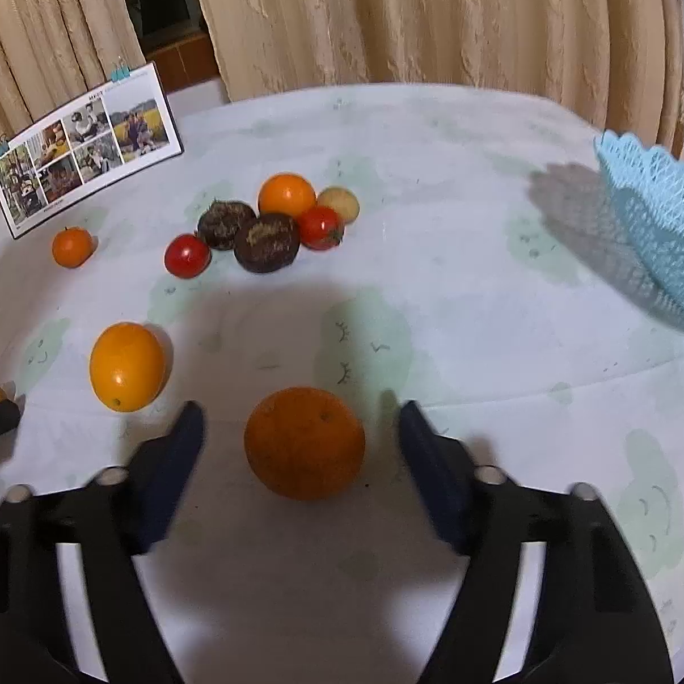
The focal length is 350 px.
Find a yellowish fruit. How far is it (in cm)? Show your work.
Pixel: (337, 198)
Edge pixels: (323, 190), (358, 215)
Size in pixels = √((358 - 323)² + (215 - 190)²) = 43 px
Actual size ≈ 2.7 cm
Distance from the camera = focal length × actual size / size in pixels = 350 × 2.7 / 43 = 22.0 cm
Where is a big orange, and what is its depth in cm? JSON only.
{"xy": [287, 193], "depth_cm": 20.3}
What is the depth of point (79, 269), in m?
0.260
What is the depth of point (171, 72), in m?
0.618
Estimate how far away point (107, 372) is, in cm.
13.4
